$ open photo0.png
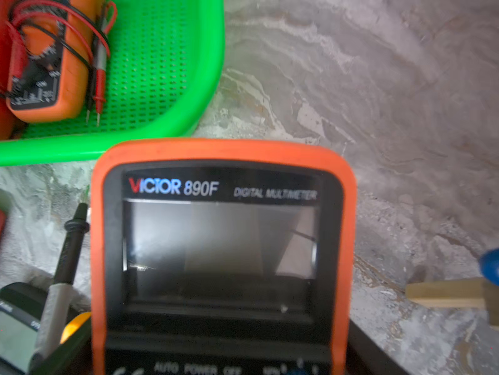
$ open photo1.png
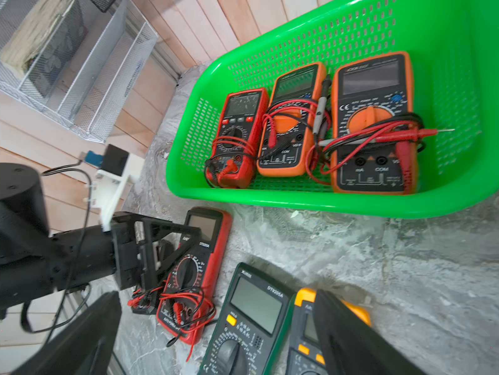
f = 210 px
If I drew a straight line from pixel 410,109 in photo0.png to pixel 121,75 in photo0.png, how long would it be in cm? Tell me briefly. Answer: Roughly 30.7 cm in a straight line.
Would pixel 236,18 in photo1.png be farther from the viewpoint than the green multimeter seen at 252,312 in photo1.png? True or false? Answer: True.
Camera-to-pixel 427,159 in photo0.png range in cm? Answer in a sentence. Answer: Pixel 427,159 in photo0.png sits about 22.1 cm away.
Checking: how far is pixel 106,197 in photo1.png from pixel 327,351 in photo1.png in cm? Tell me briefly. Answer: Around 22.8 cm.
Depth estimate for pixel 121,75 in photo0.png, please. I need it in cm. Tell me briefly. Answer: Roughly 22.5 cm.
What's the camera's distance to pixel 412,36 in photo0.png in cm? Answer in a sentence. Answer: It's roughly 23.6 cm from the lens.
